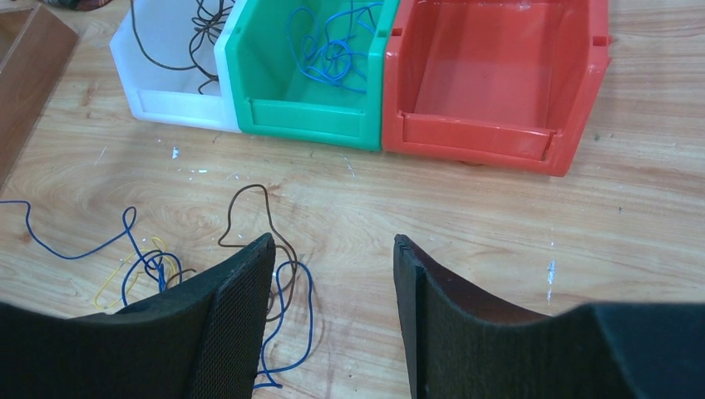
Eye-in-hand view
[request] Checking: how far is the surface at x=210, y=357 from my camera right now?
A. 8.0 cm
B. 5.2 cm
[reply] A
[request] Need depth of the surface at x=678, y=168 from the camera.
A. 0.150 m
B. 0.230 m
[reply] B
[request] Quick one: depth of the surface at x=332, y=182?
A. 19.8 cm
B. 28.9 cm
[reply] B
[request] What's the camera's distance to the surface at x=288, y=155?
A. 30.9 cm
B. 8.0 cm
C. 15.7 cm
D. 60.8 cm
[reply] A
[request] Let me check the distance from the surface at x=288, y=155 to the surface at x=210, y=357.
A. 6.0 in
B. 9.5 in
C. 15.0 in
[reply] B
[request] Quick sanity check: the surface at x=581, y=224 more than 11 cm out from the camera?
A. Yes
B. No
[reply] A
